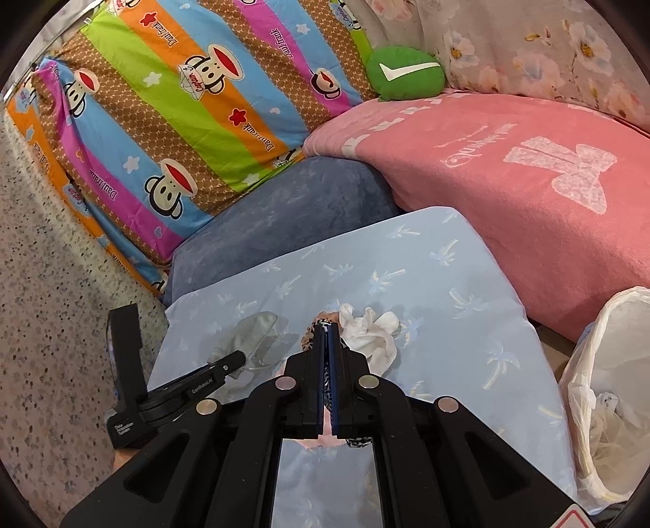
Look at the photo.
From where the picture was taken, the pink blanket @ (508, 174) is about 12.0 inches away.
The z-distance from the camera to the green plush @ (402, 73) is 31.2 inches.
For the striped monkey-print quilt @ (183, 101) versus the point at (380, 416), closer to the camera is the point at (380, 416).
Of the point at (174, 318) and the point at (505, 413), the one sitting further away is the point at (174, 318).
Of the point at (267, 98) and the point at (137, 323), the one in front from the camera's view is the point at (137, 323).
From where the picture was taken, the point at (202, 113) is about 25.8 inches away.
